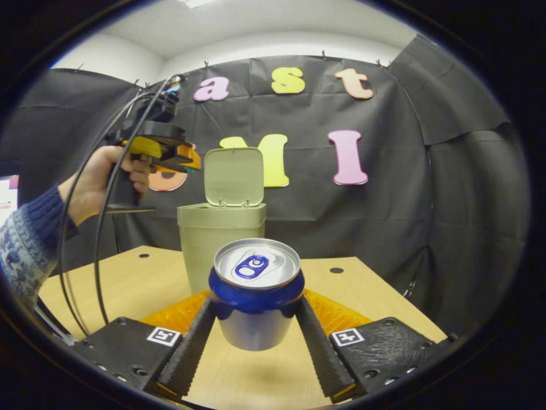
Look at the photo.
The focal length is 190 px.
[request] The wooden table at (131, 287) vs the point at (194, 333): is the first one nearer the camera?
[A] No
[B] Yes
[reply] A
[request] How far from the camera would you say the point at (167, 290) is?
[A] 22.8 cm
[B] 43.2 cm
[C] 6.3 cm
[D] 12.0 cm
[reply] B
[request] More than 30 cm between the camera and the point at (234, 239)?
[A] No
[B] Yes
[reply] B
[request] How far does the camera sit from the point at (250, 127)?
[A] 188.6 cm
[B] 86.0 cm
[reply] B
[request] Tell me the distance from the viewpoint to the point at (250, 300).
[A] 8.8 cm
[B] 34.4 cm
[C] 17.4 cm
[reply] A
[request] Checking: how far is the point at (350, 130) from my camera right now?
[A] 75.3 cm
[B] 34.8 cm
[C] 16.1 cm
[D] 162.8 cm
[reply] A
